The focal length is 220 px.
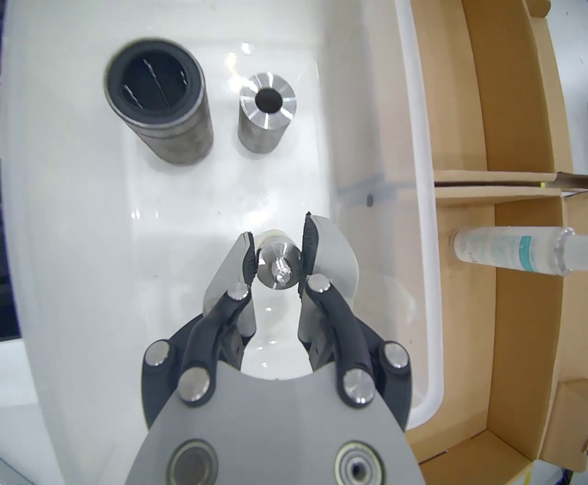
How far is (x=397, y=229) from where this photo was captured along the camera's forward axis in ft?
0.444

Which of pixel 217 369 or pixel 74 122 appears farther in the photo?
pixel 74 122

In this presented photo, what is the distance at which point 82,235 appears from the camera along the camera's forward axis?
0.527 feet

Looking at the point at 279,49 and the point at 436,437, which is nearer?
the point at 279,49

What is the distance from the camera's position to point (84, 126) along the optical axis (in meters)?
0.159

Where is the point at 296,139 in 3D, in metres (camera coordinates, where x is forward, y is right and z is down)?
(0.200, 0.011, -0.085)

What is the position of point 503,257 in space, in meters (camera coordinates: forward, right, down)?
(0.184, 0.200, 0.023)

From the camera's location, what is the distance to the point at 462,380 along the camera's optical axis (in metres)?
0.247

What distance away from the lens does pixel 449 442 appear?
24.6cm

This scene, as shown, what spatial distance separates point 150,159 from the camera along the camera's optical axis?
0.173 m

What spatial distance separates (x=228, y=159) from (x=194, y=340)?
0.506 feet

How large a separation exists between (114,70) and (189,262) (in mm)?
131

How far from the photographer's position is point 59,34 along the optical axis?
0.149m

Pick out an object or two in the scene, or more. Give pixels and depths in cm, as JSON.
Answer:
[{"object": "bore", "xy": [266, 115], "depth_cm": 14.3}, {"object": "dark grey cylindrical bushing", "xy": [158, 120], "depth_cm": 11.2}, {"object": "white bottle", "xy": [510, 251], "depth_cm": 17.9}]

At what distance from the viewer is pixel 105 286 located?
0.545ft

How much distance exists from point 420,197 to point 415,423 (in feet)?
0.434

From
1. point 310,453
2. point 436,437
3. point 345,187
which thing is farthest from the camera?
point 436,437

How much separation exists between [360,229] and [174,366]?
0.493 ft
